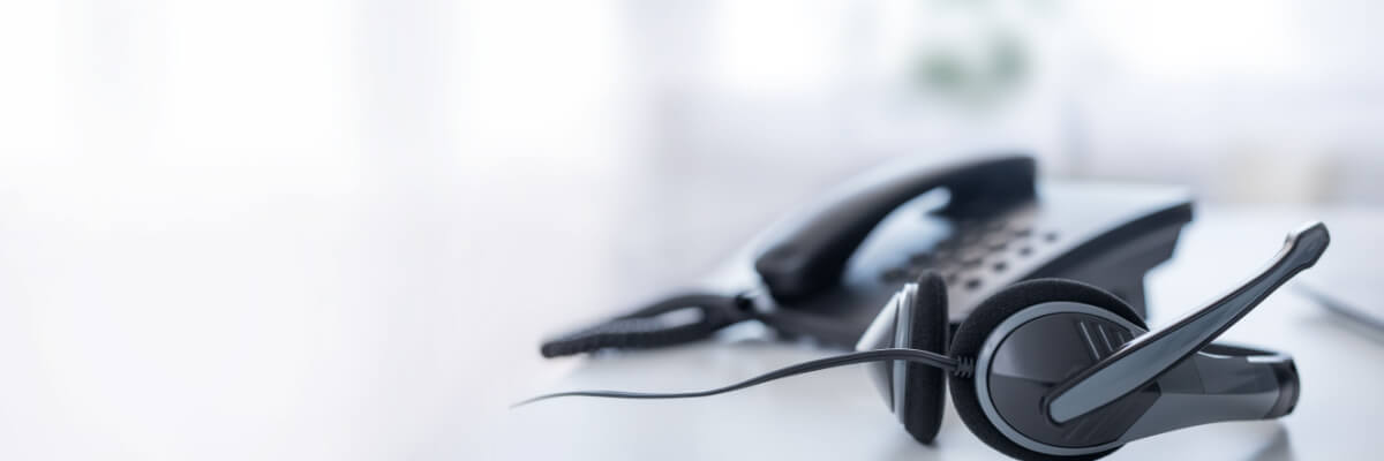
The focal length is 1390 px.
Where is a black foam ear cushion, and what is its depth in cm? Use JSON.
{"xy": [925, 376], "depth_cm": 53.4}
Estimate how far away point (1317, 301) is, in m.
0.76
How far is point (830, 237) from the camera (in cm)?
74.0
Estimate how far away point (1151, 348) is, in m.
0.51
